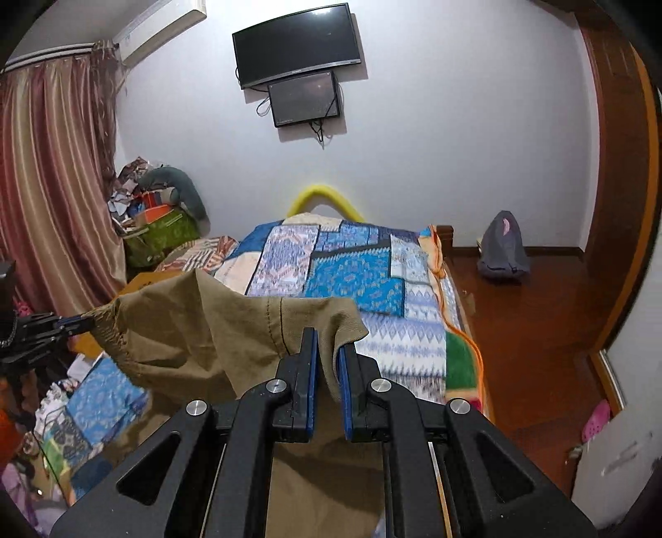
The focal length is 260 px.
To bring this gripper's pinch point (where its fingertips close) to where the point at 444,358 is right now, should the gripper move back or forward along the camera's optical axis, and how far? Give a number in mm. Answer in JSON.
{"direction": "forward", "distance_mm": 260}

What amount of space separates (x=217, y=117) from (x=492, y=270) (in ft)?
6.46

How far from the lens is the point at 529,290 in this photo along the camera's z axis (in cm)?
117.4

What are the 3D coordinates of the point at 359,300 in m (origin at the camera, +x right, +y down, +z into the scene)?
(0.074, 0.052, 0.515)

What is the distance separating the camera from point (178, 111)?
137.2 cm

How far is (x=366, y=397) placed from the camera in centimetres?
7.4

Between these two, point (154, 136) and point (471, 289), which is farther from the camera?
point (154, 136)

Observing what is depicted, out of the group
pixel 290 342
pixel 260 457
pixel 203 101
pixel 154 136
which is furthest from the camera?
pixel 154 136

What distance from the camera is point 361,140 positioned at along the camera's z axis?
1337 mm

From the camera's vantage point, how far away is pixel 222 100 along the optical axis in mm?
1309

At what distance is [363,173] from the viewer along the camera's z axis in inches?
56.94

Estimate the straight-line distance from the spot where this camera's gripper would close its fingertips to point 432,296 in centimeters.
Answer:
44.5

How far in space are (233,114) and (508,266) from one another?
1.92 meters

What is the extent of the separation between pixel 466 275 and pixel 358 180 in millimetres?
891

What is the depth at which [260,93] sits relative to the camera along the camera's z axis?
4.150ft

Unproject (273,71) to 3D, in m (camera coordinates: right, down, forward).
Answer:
(-0.290, -1.176, 1.116)

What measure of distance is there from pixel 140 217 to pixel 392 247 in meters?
1.66

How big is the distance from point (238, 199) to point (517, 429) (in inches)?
80.44

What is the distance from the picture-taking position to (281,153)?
4.815ft

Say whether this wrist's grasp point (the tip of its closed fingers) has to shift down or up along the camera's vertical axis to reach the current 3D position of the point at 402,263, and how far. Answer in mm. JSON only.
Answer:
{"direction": "up", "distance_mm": 64}

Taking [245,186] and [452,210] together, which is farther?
[245,186]

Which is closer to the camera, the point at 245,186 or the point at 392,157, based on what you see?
the point at 392,157

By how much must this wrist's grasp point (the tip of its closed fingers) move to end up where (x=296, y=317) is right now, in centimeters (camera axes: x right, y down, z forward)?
(-1.5, -1.4, 0.1)

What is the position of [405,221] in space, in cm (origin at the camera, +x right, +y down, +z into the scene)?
(52.4, -34.0, 156.0)

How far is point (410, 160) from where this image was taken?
1343 millimetres

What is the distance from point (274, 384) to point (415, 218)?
1.62m

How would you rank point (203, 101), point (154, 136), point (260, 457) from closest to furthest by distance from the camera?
point (260, 457) < point (203, 101) < point (154, 136)
